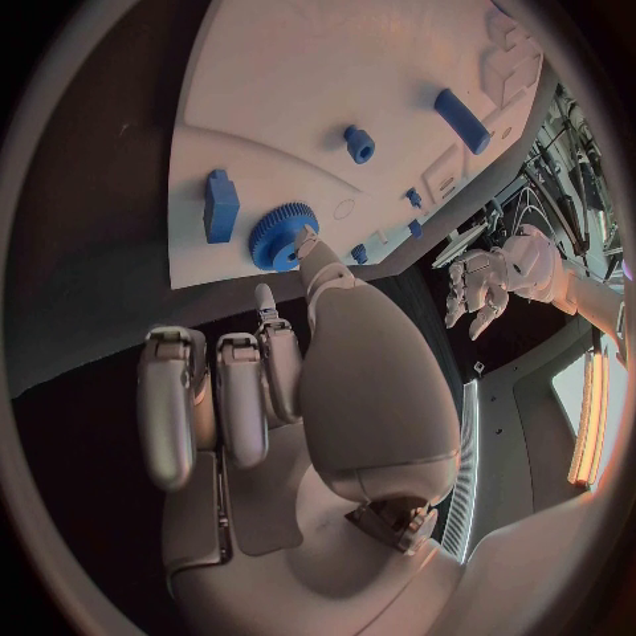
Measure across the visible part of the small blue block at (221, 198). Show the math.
True size ≈ 3.1 cm
Edge pixels: (219, 243), (223, 169)
Size in the image = sqrt((223 - 219)^2 + (243 - 169)^2) = 74 px
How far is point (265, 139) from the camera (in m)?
0.062
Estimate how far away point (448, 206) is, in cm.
27.8
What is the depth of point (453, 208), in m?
0.309
